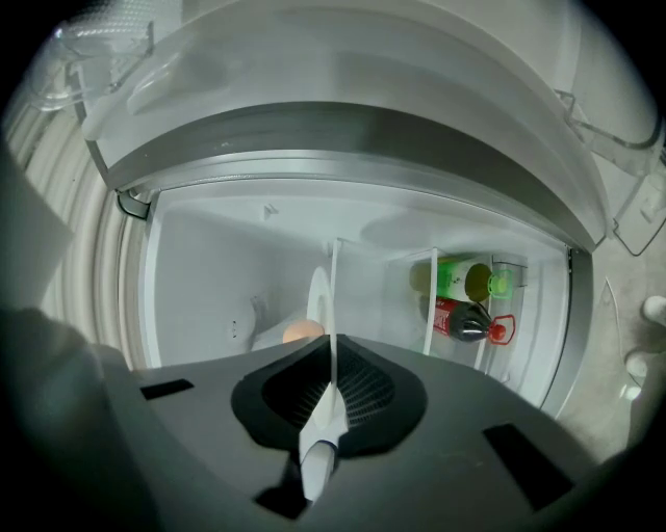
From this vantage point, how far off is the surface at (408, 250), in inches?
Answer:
14.0 inches or so.
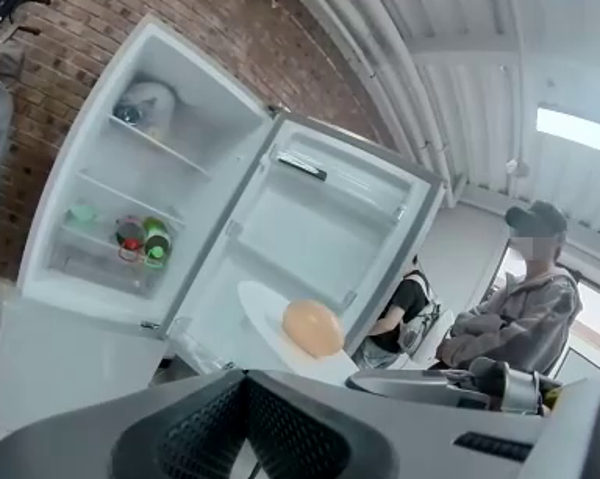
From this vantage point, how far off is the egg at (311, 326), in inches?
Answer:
7.3 inches or so.
